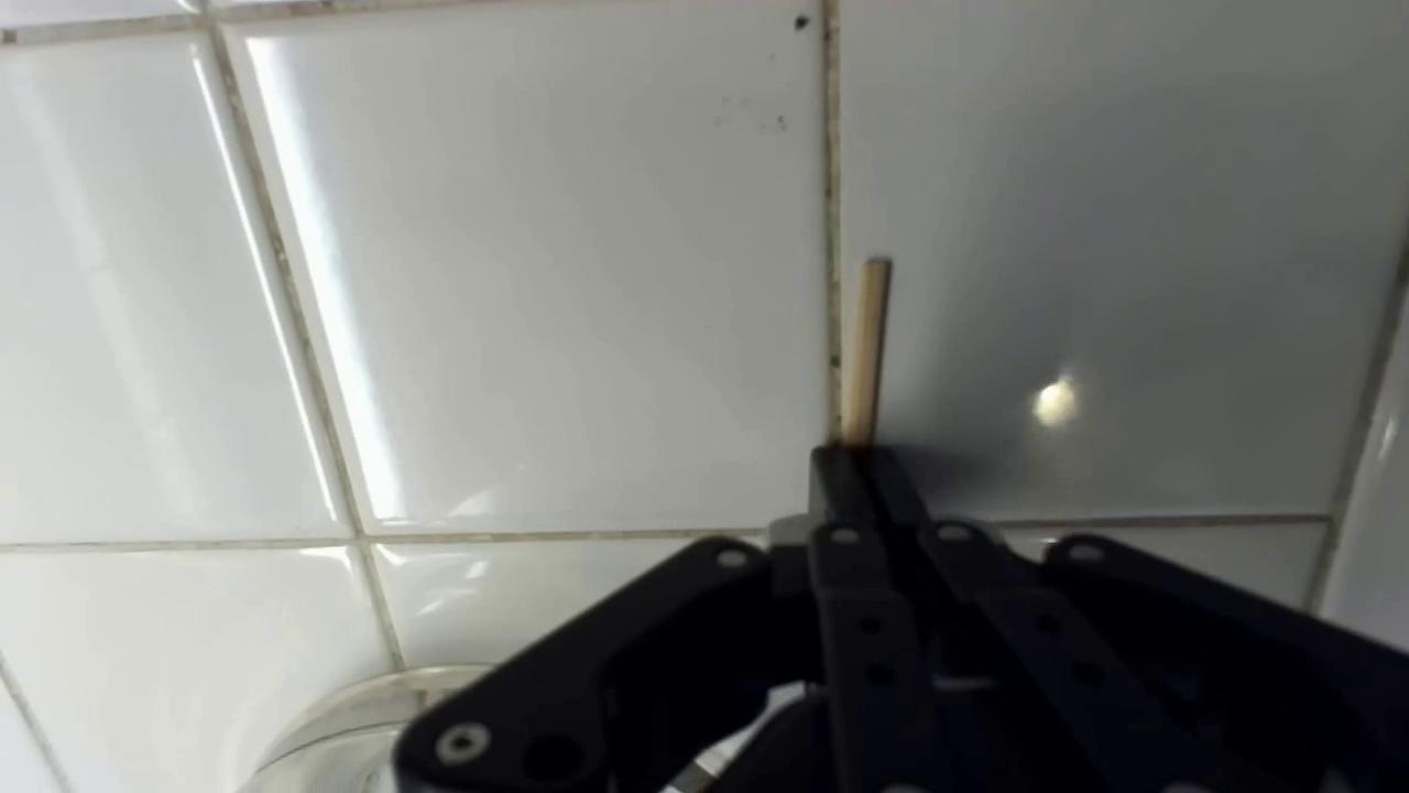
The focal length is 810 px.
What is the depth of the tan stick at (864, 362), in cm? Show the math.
Actual span ≈ 3.9 cm
Endpoints: (856, 446), (875, 259)
Span in pixels = √((875 − 856)² + (446 − 259)²) = 188 px
Distance = focal length × actual span ÷ span in pixels = 810 × 3.9 ÷ 188 = 16.8 cm
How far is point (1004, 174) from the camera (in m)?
0.146
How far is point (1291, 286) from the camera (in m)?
0.149
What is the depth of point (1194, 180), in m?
0.144
